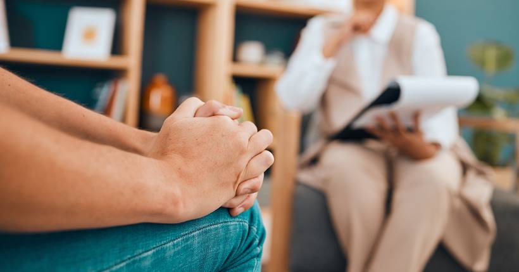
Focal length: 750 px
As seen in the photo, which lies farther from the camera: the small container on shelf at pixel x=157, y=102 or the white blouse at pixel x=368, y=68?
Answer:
I'd go with the small container on shelf.
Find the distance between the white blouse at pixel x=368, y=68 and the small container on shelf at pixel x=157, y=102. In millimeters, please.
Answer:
Around 691 mm.
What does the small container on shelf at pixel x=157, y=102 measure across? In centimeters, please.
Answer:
Close to 9.7 cm.
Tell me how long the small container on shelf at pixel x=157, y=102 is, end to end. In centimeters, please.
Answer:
About 16.6 cm, I think.
